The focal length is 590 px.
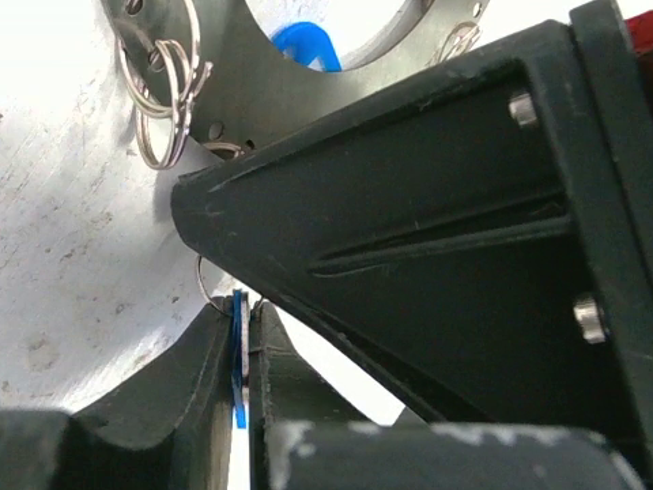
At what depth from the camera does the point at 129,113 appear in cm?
10.9

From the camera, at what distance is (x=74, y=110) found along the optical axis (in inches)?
3.94

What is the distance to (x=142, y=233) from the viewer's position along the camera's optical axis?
12.6 cm

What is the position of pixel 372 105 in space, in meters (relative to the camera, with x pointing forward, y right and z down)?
(0.088, 0.006, -0.020)

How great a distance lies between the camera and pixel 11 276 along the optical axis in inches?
4.12

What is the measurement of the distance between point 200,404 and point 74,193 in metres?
0.052

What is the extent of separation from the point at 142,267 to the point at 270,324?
0.110 feet

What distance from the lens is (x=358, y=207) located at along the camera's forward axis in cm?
10.0

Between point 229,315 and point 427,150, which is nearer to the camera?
point 427,150

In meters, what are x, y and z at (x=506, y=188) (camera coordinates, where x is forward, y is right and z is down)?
(0.087, 0.025, -0.008)

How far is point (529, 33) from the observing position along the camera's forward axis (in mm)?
71

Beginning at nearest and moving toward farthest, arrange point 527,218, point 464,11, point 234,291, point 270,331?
point 527,218 < point 270,331 < point 234,291 < point 464,11

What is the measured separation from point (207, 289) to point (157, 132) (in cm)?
5.0

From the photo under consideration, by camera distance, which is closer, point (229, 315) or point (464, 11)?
point (229, 315)

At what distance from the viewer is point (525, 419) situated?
0.313 feet

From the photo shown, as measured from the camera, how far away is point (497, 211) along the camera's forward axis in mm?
88

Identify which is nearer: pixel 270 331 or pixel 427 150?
pixel 427 150

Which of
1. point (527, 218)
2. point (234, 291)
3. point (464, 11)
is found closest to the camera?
point (527, 218)

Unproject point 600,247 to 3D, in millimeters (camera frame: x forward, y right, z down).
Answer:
(73, 32, 0)

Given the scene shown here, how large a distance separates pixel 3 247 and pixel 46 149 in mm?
20

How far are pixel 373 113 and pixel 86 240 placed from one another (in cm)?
6.4

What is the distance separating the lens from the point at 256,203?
4.33 inches
